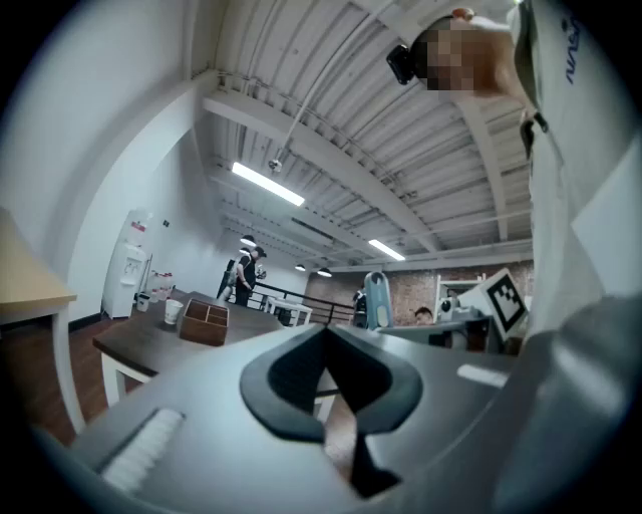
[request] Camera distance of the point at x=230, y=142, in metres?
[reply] 2.01m
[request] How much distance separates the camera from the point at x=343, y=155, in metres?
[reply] 1.88m
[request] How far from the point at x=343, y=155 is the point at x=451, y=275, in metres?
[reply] 3.87m
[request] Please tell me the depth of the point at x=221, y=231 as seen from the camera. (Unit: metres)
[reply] 5.27m
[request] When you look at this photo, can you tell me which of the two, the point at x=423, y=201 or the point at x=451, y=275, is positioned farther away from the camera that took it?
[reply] the point at x=451, y=275
